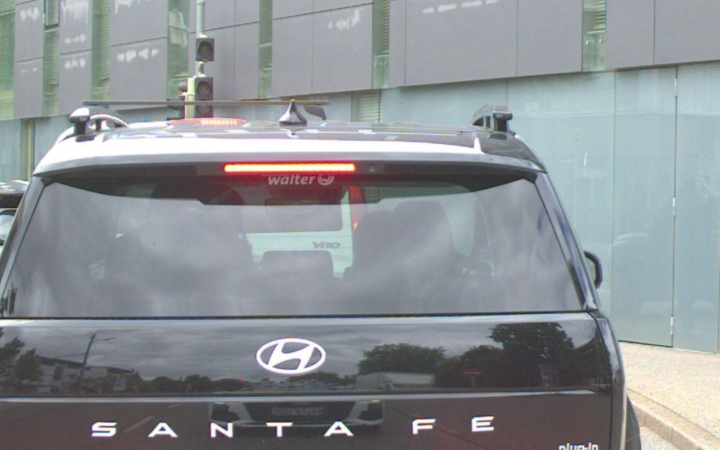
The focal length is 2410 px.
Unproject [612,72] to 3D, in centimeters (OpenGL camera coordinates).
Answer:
(263, 157, -2501)

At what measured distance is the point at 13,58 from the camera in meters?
47.5

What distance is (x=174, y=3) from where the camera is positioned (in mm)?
38140

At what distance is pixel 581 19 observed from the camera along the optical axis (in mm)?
25425

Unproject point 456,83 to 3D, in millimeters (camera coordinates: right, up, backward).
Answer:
(1137, 1661, -28374)

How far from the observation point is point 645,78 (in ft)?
80.1

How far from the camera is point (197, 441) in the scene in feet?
19.0

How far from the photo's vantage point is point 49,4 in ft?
148

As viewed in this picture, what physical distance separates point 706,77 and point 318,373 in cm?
1806

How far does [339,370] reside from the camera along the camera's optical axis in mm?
5612

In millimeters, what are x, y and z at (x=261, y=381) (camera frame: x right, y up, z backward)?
(-228, -361, -5618)

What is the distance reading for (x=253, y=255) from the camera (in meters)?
7.83

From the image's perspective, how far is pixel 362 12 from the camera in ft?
102
